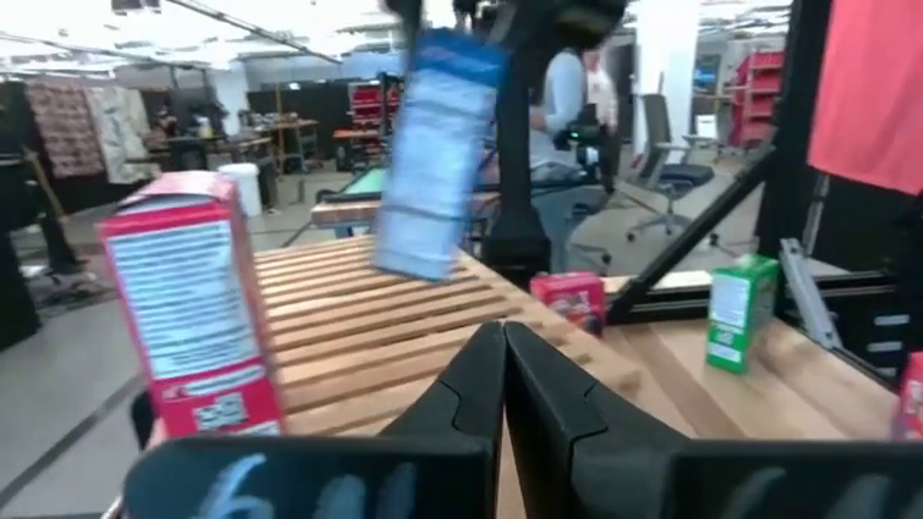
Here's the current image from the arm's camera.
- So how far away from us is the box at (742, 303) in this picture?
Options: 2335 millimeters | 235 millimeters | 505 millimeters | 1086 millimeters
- 505 millimeters
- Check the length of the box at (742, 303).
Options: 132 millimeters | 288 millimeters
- 132 millimeters
